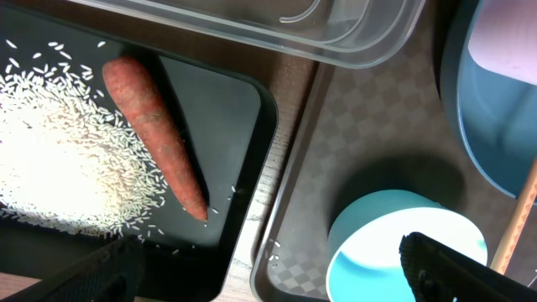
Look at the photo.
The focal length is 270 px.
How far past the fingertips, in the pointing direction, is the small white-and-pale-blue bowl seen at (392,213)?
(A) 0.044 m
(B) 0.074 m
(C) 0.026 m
B
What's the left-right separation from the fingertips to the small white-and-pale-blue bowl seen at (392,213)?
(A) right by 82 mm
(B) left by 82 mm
A
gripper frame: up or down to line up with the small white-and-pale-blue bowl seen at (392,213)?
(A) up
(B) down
B
